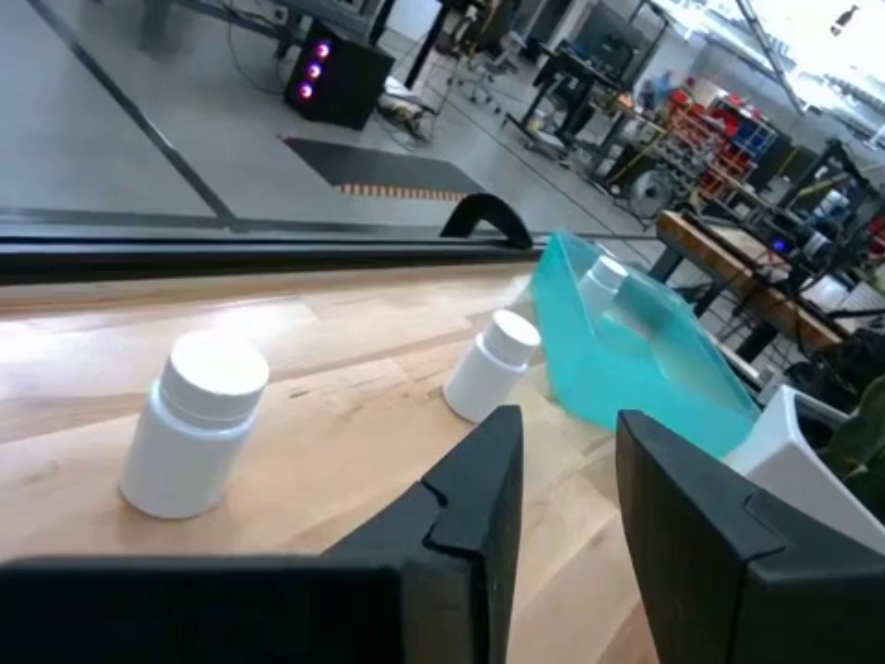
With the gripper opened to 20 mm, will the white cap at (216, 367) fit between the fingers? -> No.
